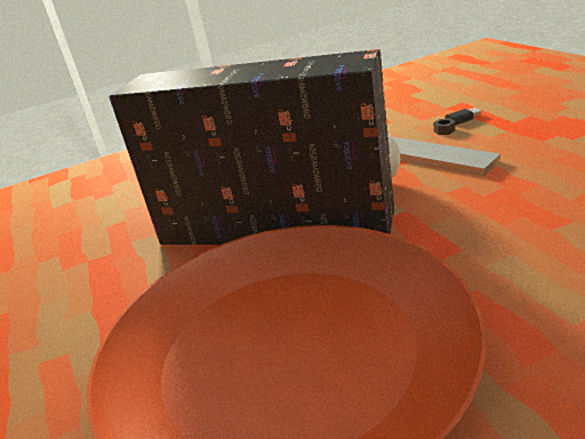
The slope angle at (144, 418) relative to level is 24°.
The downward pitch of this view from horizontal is 30°.
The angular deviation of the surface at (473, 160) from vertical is 88°.
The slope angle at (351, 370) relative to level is 0°.
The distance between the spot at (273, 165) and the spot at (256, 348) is 0.14 meters.
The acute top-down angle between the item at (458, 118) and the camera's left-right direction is 22°.
